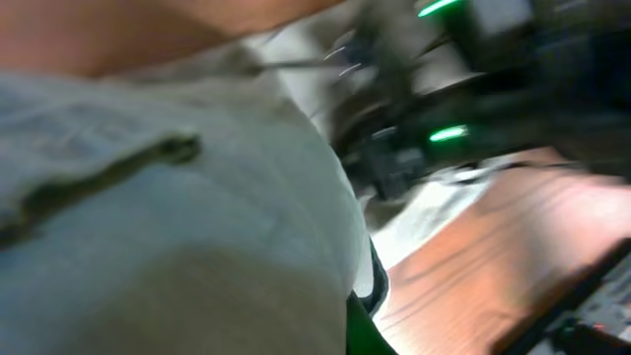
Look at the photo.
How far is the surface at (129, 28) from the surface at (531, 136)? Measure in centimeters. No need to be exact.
32 cm
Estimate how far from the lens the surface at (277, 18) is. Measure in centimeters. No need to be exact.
33 cm
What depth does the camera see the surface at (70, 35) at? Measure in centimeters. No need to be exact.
27 cm
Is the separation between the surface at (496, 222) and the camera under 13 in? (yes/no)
no
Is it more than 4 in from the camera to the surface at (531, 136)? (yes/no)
yes
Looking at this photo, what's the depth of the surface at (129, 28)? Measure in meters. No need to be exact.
0.29 m
